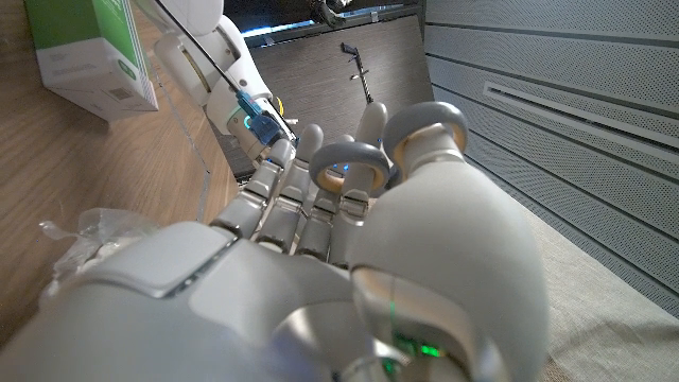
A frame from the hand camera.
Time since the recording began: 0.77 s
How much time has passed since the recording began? 0.77 seconds have passed since the recording began.
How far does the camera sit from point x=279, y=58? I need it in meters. 1.67
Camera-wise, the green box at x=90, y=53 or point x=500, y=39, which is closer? green box at x=90, y=53
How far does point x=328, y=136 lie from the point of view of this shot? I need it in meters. 1.82
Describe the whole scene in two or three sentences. A silver-grey robotic hand fills the foreground, with grey rings around two of its digits and a green light glowing near the bottom. A white robot arm with a blue part is behind it, and a green and white box sits on a wood-grain surface at the upper left. Perforated grey panels line the right side, and some clear plastic lies at the left.
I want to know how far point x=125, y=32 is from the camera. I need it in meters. 0.27
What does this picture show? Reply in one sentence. A silver-grey robotic hand reaches forward with grey rings on its digits, while a white robot arm is visible beyond it.
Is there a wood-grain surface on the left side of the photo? Yes, there is.
